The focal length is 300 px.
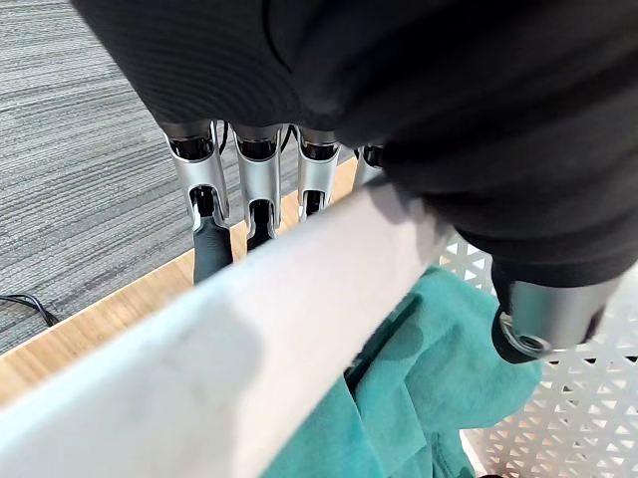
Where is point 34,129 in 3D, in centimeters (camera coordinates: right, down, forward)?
(-55.5, -23.0, 57.3)

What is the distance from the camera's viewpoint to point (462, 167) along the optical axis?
4.5 cm

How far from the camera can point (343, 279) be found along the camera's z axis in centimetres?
3.9

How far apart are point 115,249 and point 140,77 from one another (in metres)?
0.645

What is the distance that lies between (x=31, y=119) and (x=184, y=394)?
0.822 metres

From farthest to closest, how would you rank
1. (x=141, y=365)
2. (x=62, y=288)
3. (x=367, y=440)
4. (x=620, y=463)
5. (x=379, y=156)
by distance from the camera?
(x=62, y=288) → (x=620, y=463) → (x=367, y=440) → (x=379, y=156) → (x=141, y=365)

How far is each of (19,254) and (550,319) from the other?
0.709 meters

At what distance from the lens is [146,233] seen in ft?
2.018

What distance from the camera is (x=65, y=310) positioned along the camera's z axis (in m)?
0.512

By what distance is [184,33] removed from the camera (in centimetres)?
4.4

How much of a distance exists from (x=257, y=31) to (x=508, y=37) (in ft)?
0.111

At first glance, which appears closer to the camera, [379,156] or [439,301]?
[379,156]

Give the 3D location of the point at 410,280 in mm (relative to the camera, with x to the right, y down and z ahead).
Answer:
(17, 6, 61)

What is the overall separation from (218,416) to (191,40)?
0.051 m

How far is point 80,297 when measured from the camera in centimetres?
52.7

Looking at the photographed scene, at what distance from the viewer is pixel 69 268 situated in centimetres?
53.2

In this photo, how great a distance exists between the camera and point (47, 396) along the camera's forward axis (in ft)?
0.097

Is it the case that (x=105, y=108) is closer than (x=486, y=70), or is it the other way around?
(x=486, y=70)

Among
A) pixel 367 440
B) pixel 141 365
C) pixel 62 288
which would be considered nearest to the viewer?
pixel 141 365

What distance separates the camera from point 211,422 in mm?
30

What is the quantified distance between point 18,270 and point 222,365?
0.677 m

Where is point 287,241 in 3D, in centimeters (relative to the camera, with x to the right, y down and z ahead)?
(-0.5, -0.1, 3.8)

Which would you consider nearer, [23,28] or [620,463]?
[620,463]
